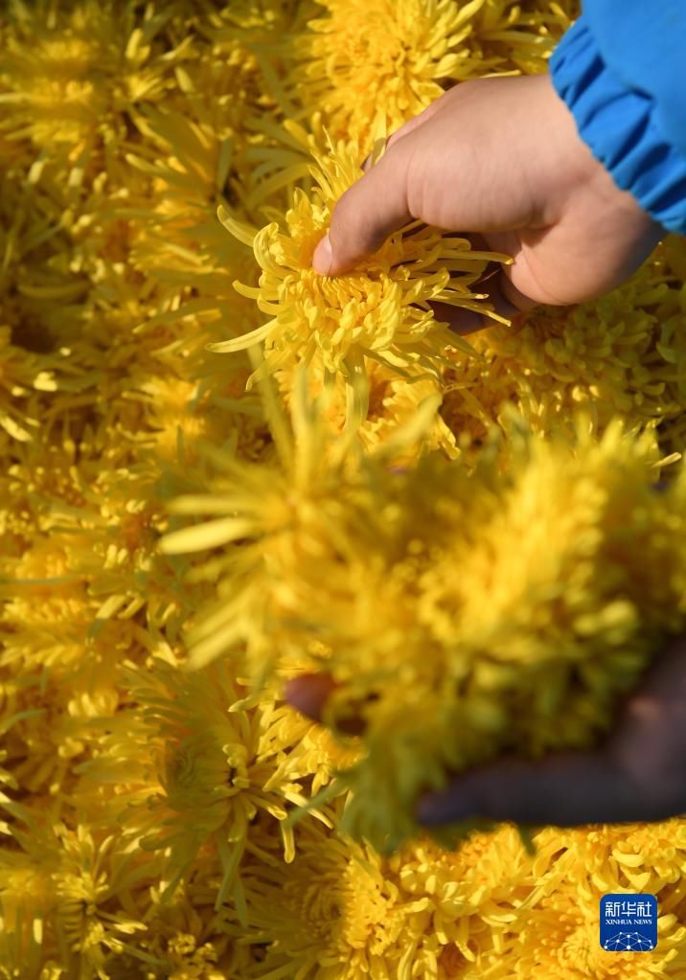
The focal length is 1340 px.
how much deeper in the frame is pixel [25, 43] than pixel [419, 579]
26.2 cm

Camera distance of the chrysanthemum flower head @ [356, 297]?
46.7 cm

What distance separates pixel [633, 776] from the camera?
36.1 cm

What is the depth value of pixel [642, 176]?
41.3 cm

